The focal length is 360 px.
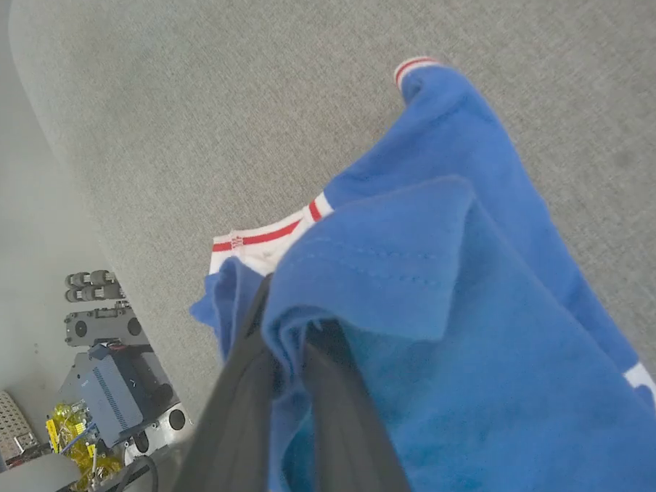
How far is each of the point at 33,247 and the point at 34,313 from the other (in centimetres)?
18.1

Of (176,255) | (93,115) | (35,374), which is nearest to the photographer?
(176,255)

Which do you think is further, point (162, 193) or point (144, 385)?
point (144, 385)

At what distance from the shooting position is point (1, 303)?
0.901 metres

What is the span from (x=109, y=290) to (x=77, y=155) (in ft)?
0.900

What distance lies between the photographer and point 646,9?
0.153 m

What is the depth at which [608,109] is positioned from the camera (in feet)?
0.506

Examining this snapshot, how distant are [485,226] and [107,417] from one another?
554 mm

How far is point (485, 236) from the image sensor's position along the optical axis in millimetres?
129

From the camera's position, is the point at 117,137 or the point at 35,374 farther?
the point at 35,374

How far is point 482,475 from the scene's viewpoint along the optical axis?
5.42 inches

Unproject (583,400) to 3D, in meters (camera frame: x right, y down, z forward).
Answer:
(0.089, 0.054, 0.135)

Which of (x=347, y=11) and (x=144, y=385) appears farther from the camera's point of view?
(x=144, y=385)

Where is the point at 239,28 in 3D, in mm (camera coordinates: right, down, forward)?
(-50, -125, 201)

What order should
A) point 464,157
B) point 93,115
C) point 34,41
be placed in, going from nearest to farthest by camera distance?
point 464,157
point 93,115
point 34,41

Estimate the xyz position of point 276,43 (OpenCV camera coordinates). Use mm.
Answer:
(-27, -110, 193)

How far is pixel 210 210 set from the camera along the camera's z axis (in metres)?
0.204

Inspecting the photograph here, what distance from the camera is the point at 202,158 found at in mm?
206

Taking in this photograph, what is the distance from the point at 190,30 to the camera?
21.1 cm

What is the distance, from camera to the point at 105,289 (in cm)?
45.7

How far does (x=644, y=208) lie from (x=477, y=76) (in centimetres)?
8.3

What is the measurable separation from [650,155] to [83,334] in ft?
2.054

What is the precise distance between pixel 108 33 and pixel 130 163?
0.098 metres
